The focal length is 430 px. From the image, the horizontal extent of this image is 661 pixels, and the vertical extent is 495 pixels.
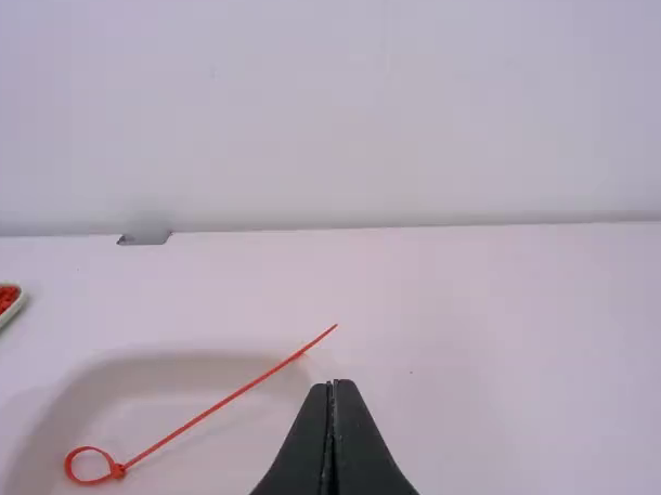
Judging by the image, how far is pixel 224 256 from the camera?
52.4 centimetres

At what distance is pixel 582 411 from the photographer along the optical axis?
31.9cm

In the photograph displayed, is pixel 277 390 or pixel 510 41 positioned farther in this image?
pixel 510 41

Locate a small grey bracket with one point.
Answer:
[144,239]

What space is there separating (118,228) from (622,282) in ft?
2.09

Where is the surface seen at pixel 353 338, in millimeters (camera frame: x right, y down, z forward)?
(22, 84, 393)

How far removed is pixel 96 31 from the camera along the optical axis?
48.1cm

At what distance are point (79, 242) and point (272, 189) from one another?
26.6 cm

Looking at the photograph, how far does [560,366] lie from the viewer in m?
0.36

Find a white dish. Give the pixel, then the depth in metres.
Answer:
(4, 320), 0.411 metres

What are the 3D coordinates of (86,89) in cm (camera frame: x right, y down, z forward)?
(-29.5, -19.1, 51.0)

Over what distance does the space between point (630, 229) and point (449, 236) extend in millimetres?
250

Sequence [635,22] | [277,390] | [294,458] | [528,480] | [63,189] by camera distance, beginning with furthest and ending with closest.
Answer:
[63,189], [635,22], [277,390], [528,480], [294,458]

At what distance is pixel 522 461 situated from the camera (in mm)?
285

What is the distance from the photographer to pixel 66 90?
20.10 inches

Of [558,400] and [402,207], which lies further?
[402,207]

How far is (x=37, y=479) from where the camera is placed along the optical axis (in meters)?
0.26

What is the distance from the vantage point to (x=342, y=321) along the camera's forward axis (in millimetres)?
415

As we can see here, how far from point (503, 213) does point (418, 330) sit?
28.4 cm
